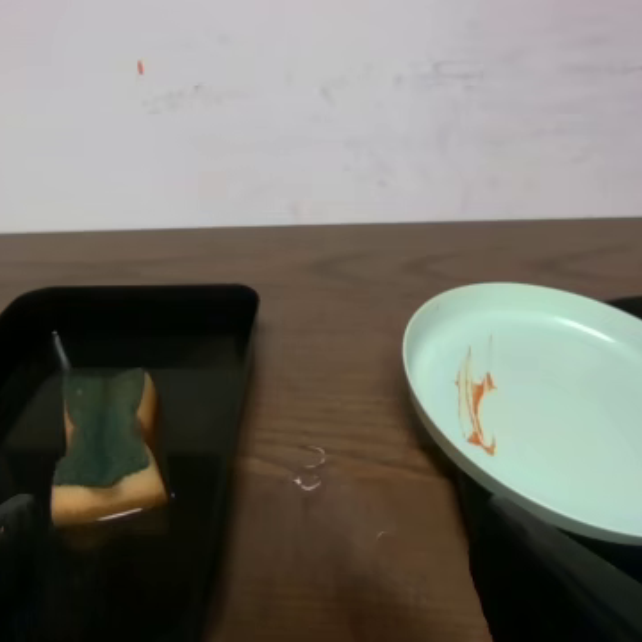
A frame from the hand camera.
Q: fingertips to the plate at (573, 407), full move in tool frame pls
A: right by 6.8 inches; down by 4.3 inches; forward by 7.6 inches
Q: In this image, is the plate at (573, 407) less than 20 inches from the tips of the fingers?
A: yes
